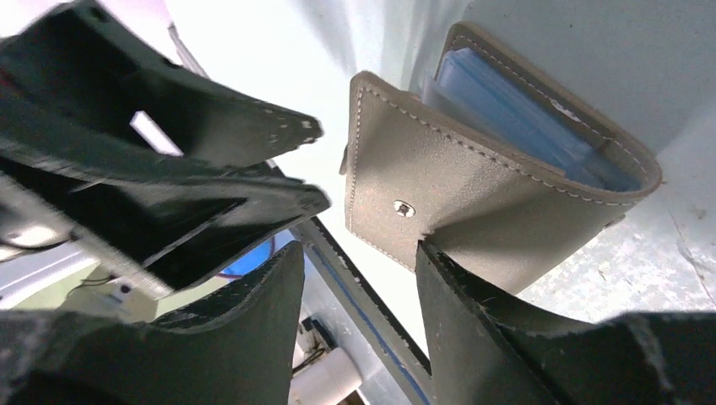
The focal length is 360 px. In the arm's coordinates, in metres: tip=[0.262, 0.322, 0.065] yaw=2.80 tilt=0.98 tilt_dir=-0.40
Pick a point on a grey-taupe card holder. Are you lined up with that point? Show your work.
Grey-taupe card holder: pixel (446, 187)
Where the gripper would land, going straight down: (381, 234)
Offset right in the picture ~ 0.023 m
Offset up in the picture ~ 0.043 m
Picture right, in the arm's axes = (cos(yaw), sin(yaw)) = (cos(2.80), sin(2.80)) = (-0.942, 0.335)
Picture up, in the arm's axes = (-sin(yaw), cos(yaw)) = (-0.335, -0.942)
Move = offset right * picture right + offset up * picture up = 0.023 * (-0.942, 0.335) + 0.043 * (-0.335, -0.942) = (-0.036, -0.033) m
Goal = tip + move = (0.262, 0.322) + (-0.036, -0.033) = (0.226, 0.289) m
Distance to move = sqrt((-0.036)**2 + (-0.033)**2) = 0.049 m
Lined up (within 0.02 m)? 0.049 >= 0.02, so no
